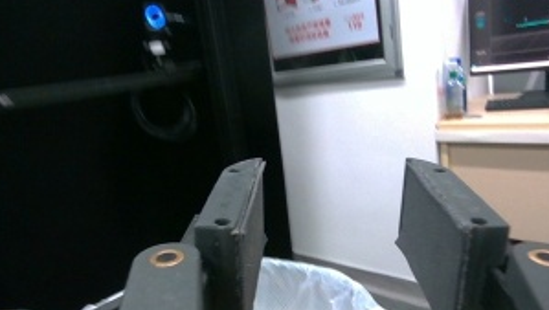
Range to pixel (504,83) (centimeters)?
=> Approx. 179.3 centimeters.
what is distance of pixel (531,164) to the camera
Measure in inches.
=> Approx. 46.8 inches.
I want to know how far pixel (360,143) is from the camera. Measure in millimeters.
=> Approx. 1554 millimeters.
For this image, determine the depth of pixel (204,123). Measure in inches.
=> Approx. 62.7 inches.
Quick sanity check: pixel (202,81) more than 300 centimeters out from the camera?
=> No.
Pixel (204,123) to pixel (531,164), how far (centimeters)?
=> Approx. 115.8 centimeters.
